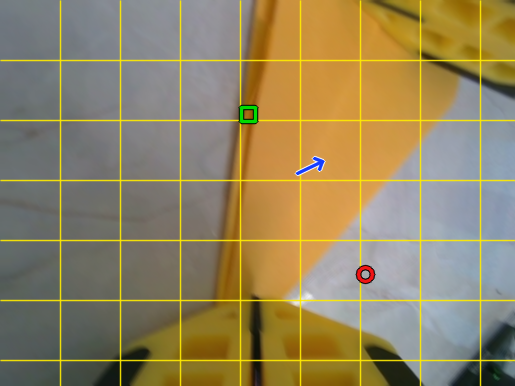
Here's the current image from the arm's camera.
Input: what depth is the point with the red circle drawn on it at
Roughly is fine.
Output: Roughly 13 cm.
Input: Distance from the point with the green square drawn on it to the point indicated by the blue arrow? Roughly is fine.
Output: Roughly 3 cm.
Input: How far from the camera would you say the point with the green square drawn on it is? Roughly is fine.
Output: Roughly 8 cm.
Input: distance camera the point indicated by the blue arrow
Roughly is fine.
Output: Roughly 10 cm.
